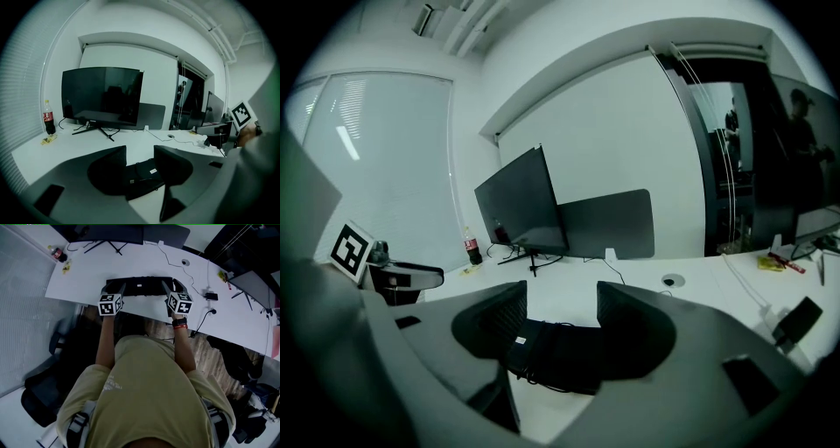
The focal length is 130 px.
| the point at (540, 320) depth (from camera) | 0.282 meters |
| the point at (597, 163) range from camera | 0.631 meters |
| the point at (575, 151) → the point at (586, 105) length | 0.262 meters |
| the point at (575, 151) camera depth | 0.682 meters |
| 3D dist the point at (597, 163) to the point at (662, 177) | 0.309 meters |
| larger camera distance the point at (586, 105) or the point at (502, 109) | the point at (502, 109) |
| farther from lens, the point at (536, 303) or the point at (662, 177) | the point at (662, 177) |
